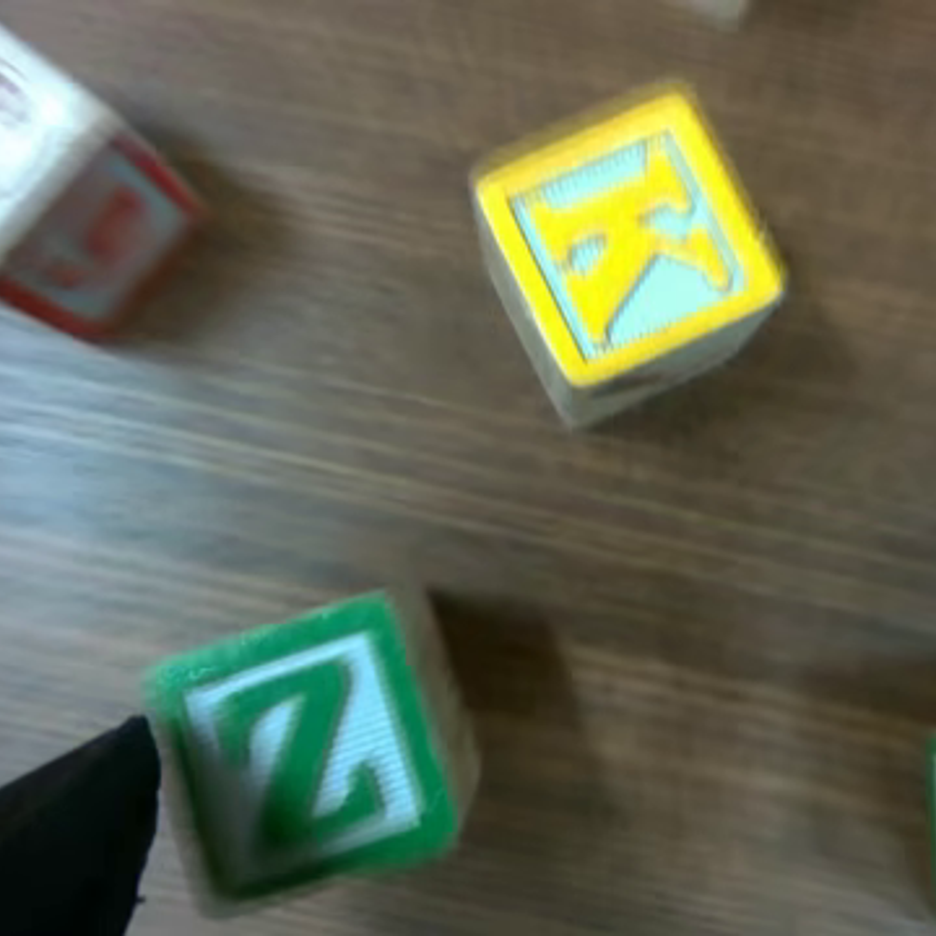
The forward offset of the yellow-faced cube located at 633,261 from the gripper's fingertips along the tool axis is 3.4 centimetres.
